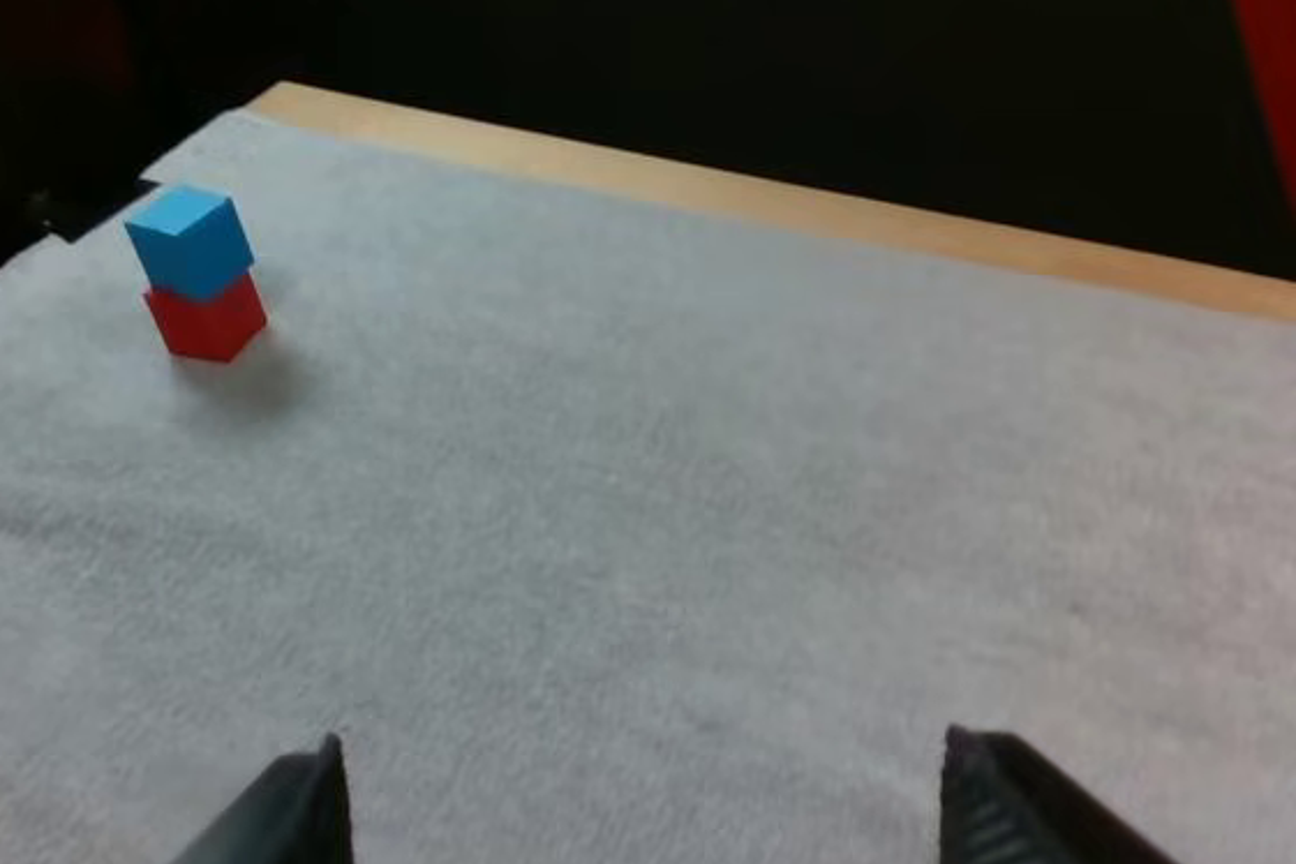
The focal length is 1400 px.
Question: Before I do anything, I need to know how wide the blue cube @ (190, 239) is. Answer in centimeters. Number only.
Answer: 5.3

